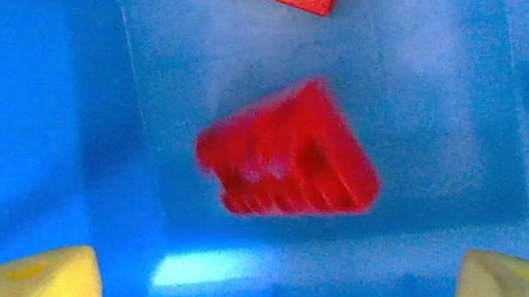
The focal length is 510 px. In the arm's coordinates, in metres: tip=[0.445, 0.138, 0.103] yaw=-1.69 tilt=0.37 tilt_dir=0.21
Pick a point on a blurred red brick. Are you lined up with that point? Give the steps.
Blurred red brick: at (288, 151)
Where the gripper would land: (297, 204)
Offset right in the image ≈ -0.002 m
Offset up in the image ≈ 0.015 m
Image right, in the arm's axes = (cos(yaw), sin(yaw)) = (cos(-1.69), sin(-1.69)) = (-0.119, -0.993)
Image up, in the arm's axes = (-sin(yaw), cos(yaw)) = (0.993, -0.119)
Move = offset right × image right + offset up × image up = -0.002 × (-0.119, -0.993) + 0.015 × (0.993, -0.119) = (0.015, 0.000) m
Goal = tip + move = (0.445, 0.138) + (0.015, 0.000) = (0.460, 0.138) m
Distance to move = √(0.015² + 0.000²) = 0.015 m
Lined up (within 0.02 m)? 0.015 < 0.02, so yes
